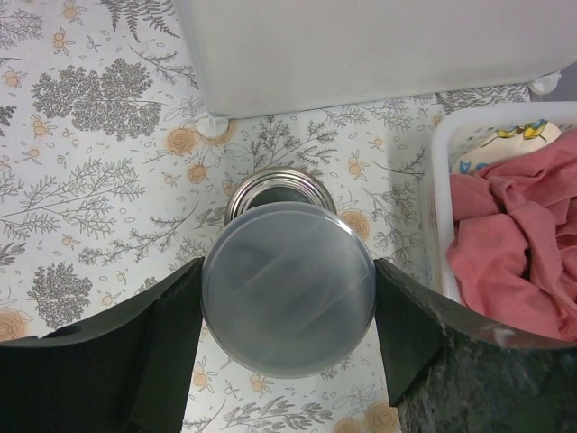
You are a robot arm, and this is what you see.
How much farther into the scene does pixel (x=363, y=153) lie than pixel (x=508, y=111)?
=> 3.7 in
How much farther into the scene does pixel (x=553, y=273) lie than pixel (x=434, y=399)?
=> 6.7 in
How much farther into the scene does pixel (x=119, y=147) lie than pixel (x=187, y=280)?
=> 9.7 in
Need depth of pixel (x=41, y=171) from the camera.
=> 14.0 in
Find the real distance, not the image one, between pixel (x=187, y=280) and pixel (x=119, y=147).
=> 11.9 in
